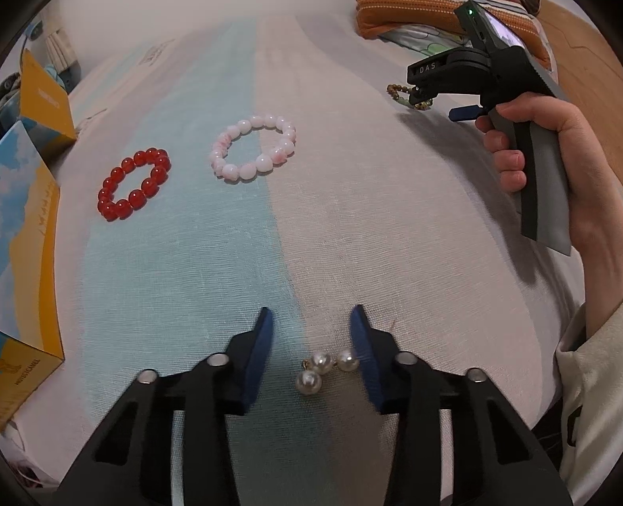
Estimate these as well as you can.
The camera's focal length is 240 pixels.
### How much distance lies between the spot at [254, 182] and the spot at [435, 82], point to point (millimeters)? Number only.
178

### I'd like the distance from the camera to the spot at [226, 105]. (Unit: millimeters) Number only.
226

### I'd like the distance from the camera to the spot at [438, 70]. (Unit: millimeters) Number only.
134

### Tell me how far into the scene the spot at [326, 270] sits, measured from the camera. (Unit: millimeters) Number only.
129

### Not the pixel distance, the real one: how far is the spot at [438, 70] from the spot at [326, 270] (millimeters)? Number only.
181

### Looking at this photo, what's the depth of the spot at [306, 398] (millimeters)? Number only.
97

### How far is the spot at [306, 398] from the spot at [226, 105] (millimeters)? Number only.
281

### Estimate the distance between the camera and the spot at [142, 183]. (Unit: millimeters) Number only.
148

